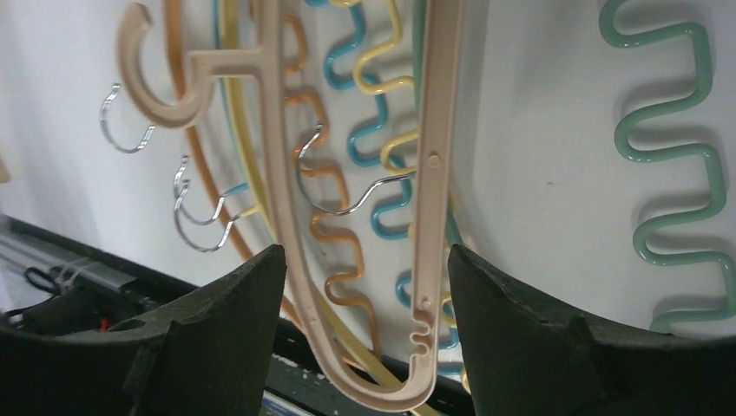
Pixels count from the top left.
How far apart are the jaw tips and the small metal hook seen at <241, 188>?
A: 0.556 metres
B: 1.073 metres
C: 0.288 metres
D: 0.150 metres
D

